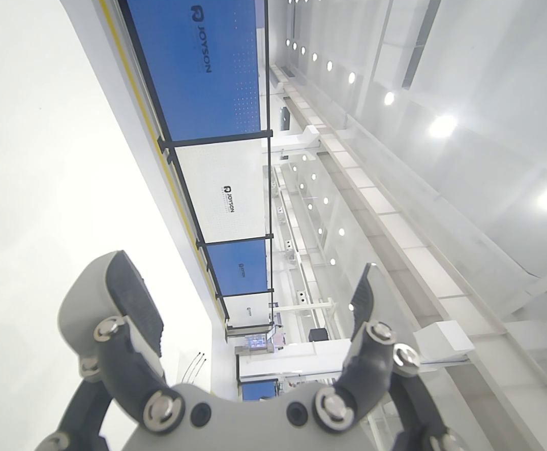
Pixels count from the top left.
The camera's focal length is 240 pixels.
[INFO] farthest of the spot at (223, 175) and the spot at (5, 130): spot at (223, 175)
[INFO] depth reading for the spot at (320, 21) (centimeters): 660
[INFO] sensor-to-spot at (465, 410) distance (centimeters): 292
